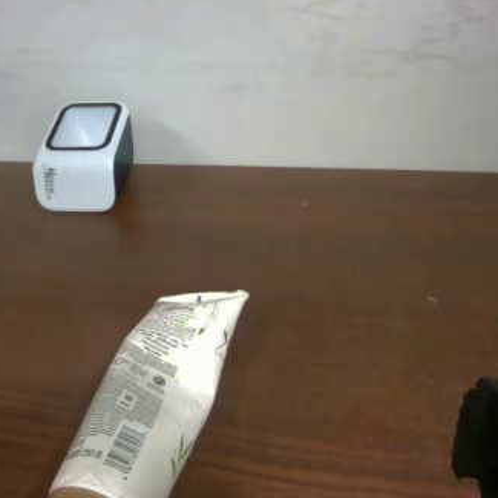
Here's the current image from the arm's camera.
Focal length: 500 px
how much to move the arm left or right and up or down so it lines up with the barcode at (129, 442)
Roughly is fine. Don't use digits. Left by four centimetres / down by twelve centimetres
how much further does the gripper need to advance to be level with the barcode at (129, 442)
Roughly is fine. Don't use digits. Ten centimetres
